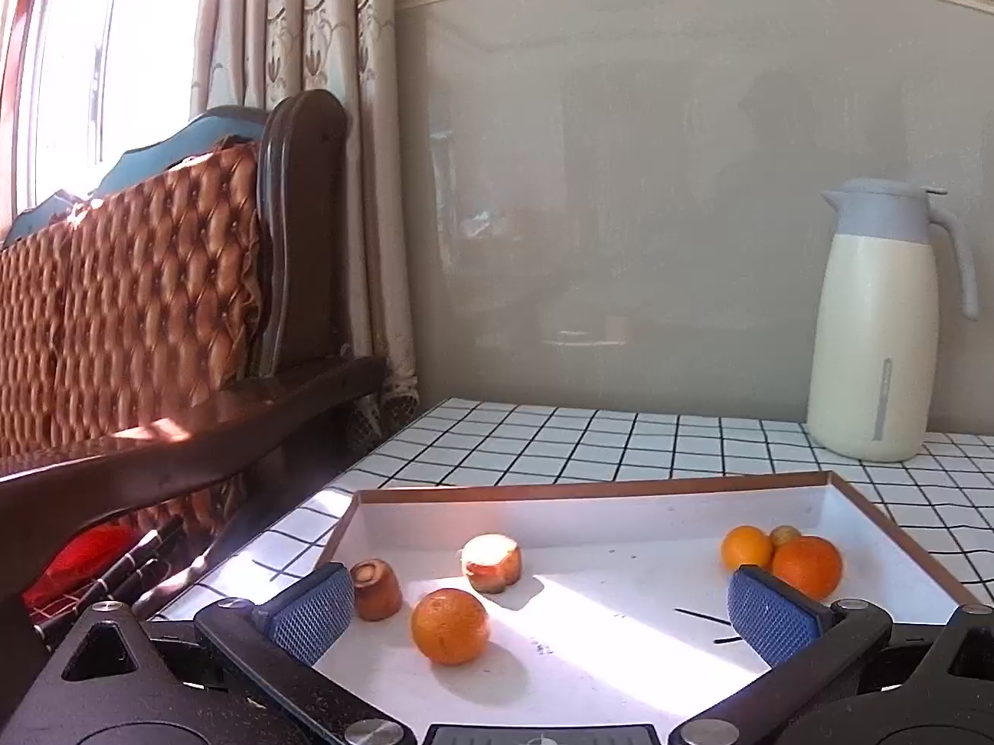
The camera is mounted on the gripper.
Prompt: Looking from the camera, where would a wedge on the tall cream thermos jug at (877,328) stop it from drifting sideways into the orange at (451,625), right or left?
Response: Left.

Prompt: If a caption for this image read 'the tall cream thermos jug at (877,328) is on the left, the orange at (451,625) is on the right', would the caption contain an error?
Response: Yes.

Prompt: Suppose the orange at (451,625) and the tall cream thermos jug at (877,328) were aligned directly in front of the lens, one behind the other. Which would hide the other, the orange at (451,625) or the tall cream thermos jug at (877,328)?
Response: The orange.

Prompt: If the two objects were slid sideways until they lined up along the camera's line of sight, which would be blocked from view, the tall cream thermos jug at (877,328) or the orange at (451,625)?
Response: The tall cream thermos jug.

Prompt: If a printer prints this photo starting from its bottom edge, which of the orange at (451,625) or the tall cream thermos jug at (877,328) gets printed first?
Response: The orange.

